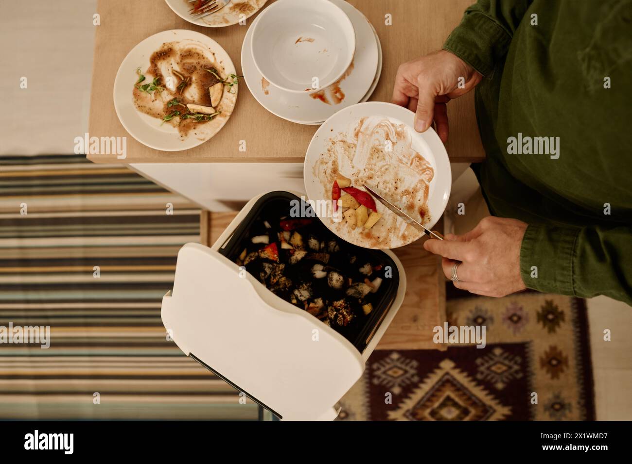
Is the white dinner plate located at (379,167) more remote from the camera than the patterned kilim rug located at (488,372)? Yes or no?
No
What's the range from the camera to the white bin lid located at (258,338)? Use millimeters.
818mm
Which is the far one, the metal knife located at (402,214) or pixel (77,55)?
Pixel (77,55)
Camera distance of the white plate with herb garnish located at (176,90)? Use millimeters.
905mm
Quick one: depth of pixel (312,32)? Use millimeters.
869mm
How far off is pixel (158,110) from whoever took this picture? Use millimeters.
901mm
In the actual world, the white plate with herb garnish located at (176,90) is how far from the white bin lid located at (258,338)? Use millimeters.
461mm
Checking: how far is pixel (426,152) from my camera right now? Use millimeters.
825mm
